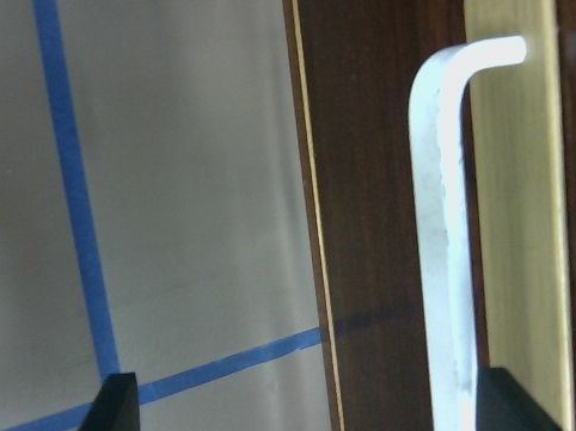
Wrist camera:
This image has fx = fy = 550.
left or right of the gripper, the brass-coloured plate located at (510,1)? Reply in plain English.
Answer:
Relative to the end effector, the brass-coloured plate located at (510,1) falls on the right.
